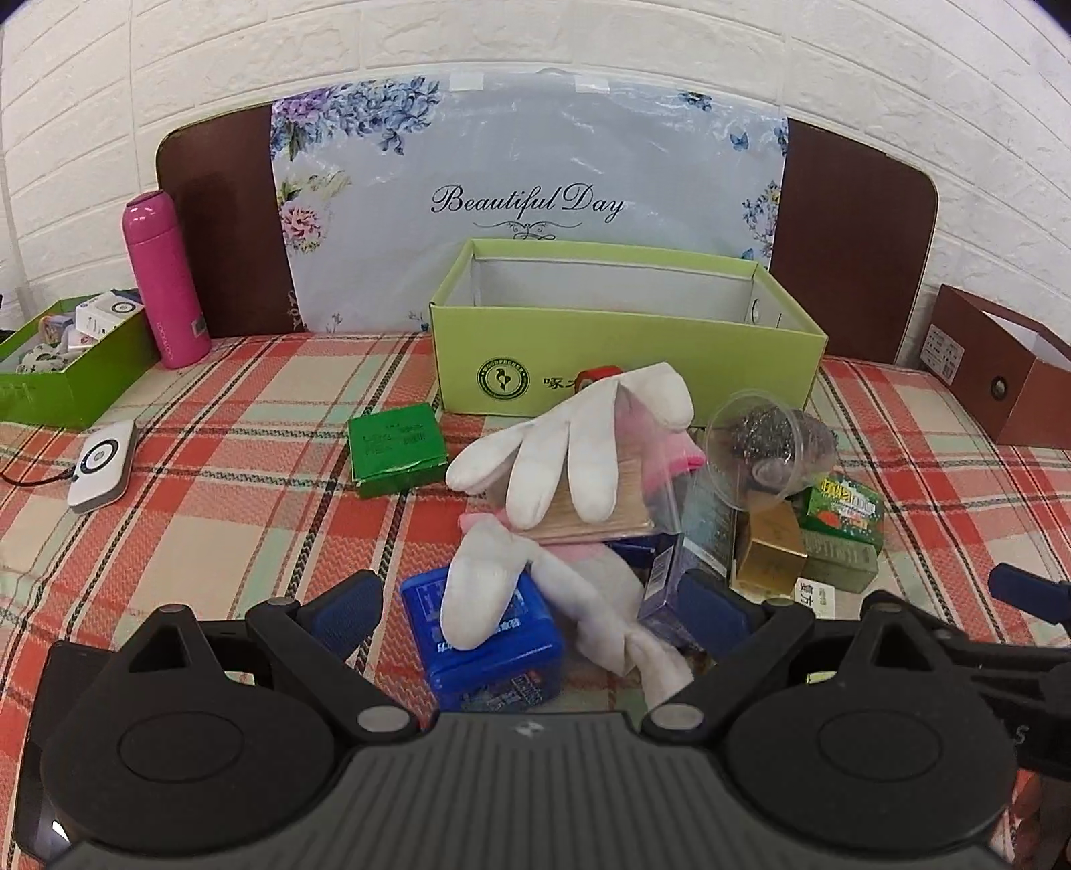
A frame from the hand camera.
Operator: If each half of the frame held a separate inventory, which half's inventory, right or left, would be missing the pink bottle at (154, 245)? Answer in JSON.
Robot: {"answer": "right"}
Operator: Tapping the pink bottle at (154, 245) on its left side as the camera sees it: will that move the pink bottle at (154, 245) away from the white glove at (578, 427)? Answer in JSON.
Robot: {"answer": "no"}
